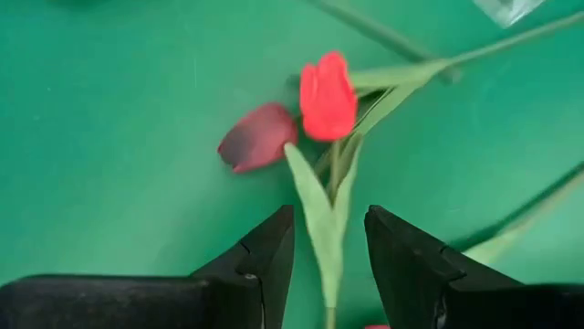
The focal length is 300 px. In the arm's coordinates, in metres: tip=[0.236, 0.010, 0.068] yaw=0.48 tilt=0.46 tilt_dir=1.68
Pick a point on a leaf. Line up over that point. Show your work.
Leaf: pixel (414, 73)
Going straight down, the gripper lands at: (288, 206)
Gap right in the image ≈ 0.077 m
Gap up in the image ≈ 0.083 m
Image right, in the arm's axes = (cos(yaw), sin(yaw)) = (cos(0.48), sin(0.48)) = (0.887, 0.462)
Image up, in the arm's axes = (-sin(yaw), cos(yaw)) = (-0.462, 0.887)
Move = gap right * image right + gap up * image up = 0.077 * (0.887, 0.462) + 0.083 * (-0.462, 0.887) = (0.030, 0.109) m
New position = tip + move = (0.236, 0.010) + (0.030, 0.109) = (0.266, 0.119) m
Length of the move = sqrt(0.030^2 + 0.109^2) = 0.113 m
Already lined up (within 0.02 m)? 0.113 >= 0.02, so no
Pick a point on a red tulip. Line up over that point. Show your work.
Red tulip: pixel (250, 149)
Going straight down, the gripper lands at: (288, 206)
Gap right in the image ≈ -0.025 m
Gap up in the image ≈ 0.033 m
Image right, in the arm's axes = (cos(yaw), sin(yaw)) = (cos(0.48), sin(0.48)) = (0.887, 0.462)
Image up, in the arm's axes = (-sin(yaw), cos(yaw)) = (-0.462, 0.887)
Move = gap right * image right + gap up * image up = -0.025 * (0.887, 0.462) + 0.033 * (-0.462, 0.887) = (-0.037, 0.018) m
New position = tip + move = (0.236, 0.010) + (-0.037, 0.018) = (0.199, 0.028) m
Length of the move = sqrt((-0.037)^2 + 0.018^2) = 0.041 m
Already lined up (within 0.02 m)? 0.041 >= 0.02, so no
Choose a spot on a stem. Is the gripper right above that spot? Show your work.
Stem: pixel (465, 55)
Going straight down, the gripper lands at: (288, 206)
Gap right in the image ≈ 0.130 m
Gap up in the image ≈ 0.107 m
Image right, in the arm's axes = (cos(yaw), sin(yaw)) = (cos(0.48), sin(0.48)) = (0.887, 0.462)
Image up, in the arm's axes = (-sin(yaw), cos(yaw)) = (-0.462, 0.887)
Move = gap right * image right + gap up * image up = 0.130 * (0.887, 0.462) + 0.107 * (-0.462, 0.887) = (0.066, 0.155) m
New position = tip + move = (0.236, 0.010) + (0.066, 0.155) = (0.302, 0.165) m
Length of the move = sqrt(0.066^2 + 0.155^2) = 0.168 m
Lined up (within 0.02 m)? 0.168 >= 0.02, so no
